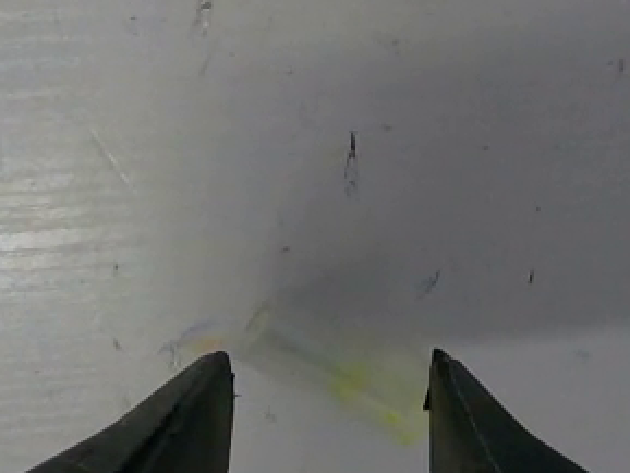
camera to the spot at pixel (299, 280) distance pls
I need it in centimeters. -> 16.2 centimeters
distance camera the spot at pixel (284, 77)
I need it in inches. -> 5.8 inches
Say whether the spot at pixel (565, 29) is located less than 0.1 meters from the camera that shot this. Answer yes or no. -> no
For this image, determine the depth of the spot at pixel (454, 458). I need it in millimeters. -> 108 millimeters
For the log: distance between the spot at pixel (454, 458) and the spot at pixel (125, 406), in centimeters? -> 8.3 centimeters
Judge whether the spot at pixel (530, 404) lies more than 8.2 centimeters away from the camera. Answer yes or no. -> yes
